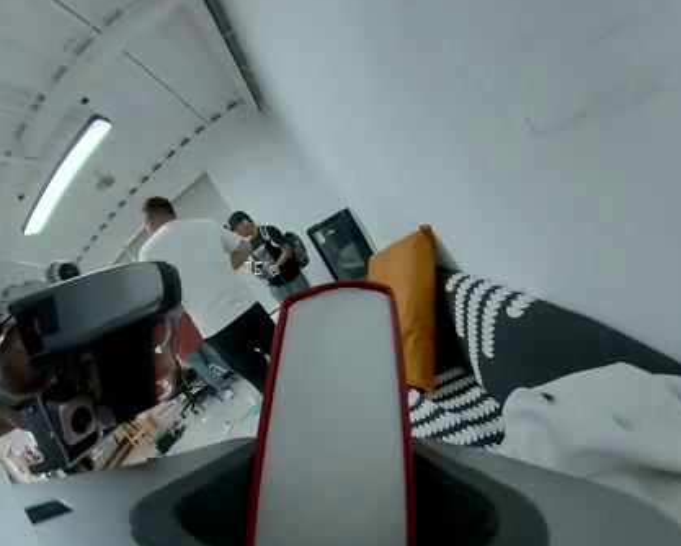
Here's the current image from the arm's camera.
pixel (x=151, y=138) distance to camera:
2.11 meters
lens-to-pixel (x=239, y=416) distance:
1.94 meters
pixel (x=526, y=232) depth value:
0.37 meters
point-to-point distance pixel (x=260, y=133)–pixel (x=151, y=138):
1.19 meters
